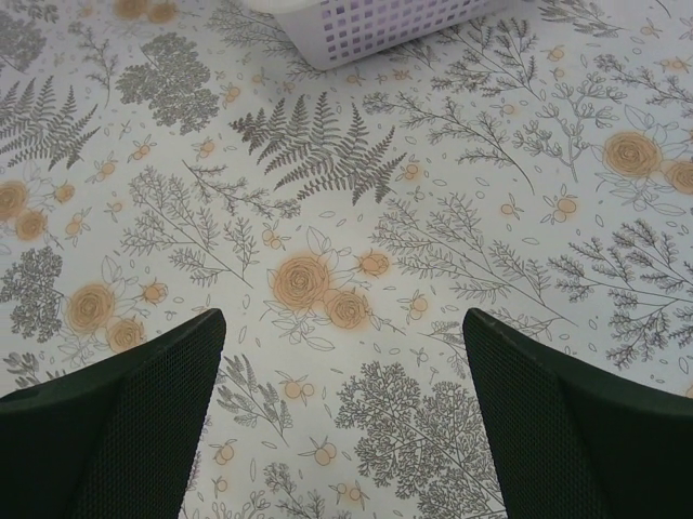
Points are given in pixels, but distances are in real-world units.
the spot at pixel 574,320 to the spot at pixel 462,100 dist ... 7.7 inches
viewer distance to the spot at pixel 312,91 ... 14.7 inches
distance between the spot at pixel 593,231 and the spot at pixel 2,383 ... 18.0 inches
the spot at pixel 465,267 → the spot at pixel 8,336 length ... 14.2 inches
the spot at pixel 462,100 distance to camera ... 13.8 inches
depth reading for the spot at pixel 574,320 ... 11.1 inches
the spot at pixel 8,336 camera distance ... 13.2 inches
